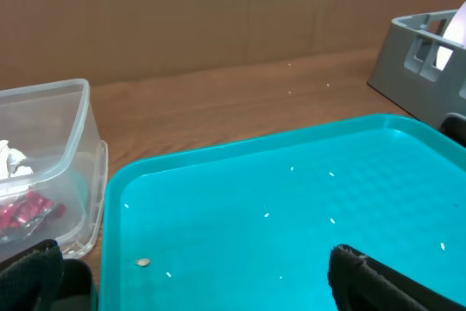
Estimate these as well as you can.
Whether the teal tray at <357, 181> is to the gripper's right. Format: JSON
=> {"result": true}
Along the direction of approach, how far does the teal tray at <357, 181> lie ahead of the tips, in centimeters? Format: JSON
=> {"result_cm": 19.8}
